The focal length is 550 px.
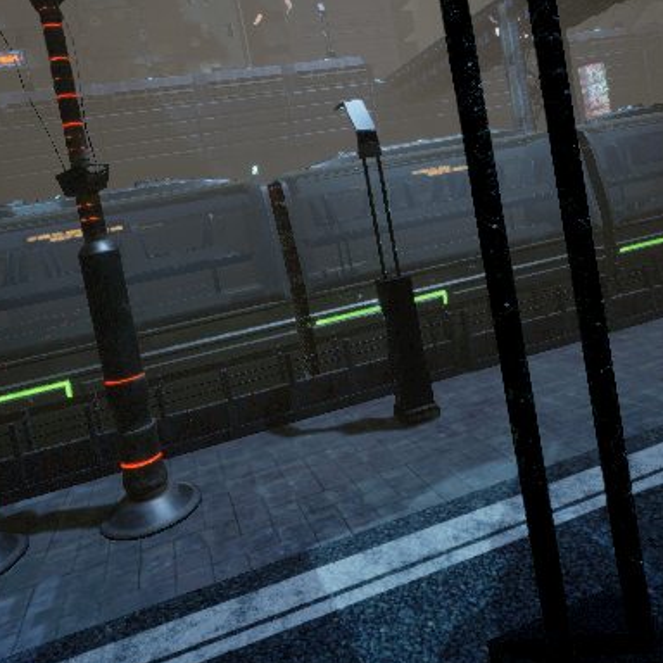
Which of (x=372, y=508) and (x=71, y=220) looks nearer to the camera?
(x=372, y=508)

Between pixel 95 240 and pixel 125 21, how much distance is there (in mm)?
45852

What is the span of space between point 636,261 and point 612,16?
154 ft

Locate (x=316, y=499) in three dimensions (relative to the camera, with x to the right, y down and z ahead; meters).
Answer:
(-0.22, 2.20, 8.00)

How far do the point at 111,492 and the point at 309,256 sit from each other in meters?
11.7

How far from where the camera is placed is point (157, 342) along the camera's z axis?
37.0 feet

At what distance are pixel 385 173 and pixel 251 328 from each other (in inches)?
1122

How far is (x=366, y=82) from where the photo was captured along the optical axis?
36.3m

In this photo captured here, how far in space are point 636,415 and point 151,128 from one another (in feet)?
103

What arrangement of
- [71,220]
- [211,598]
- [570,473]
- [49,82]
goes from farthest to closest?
[49,82], [71,220], [570,473], [211,598]

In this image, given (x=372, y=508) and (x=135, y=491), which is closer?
(x=372, y=508)

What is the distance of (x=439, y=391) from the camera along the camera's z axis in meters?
11.2

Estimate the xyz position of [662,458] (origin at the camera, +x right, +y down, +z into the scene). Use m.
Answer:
(4.16, 1.51, 7.51)

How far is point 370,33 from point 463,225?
33747 mm

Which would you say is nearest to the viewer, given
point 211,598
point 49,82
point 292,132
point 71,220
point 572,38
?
point 211,598

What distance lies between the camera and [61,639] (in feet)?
20.3

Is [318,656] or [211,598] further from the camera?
[211,598]

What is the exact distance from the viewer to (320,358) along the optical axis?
12.4 metres

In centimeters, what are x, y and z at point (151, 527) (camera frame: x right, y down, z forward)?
(-246, 256, 791)

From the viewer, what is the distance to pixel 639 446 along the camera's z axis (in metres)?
7.89

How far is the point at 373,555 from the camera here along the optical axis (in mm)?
6643

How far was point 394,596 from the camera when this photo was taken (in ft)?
19.6

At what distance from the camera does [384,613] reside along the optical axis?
227 inches
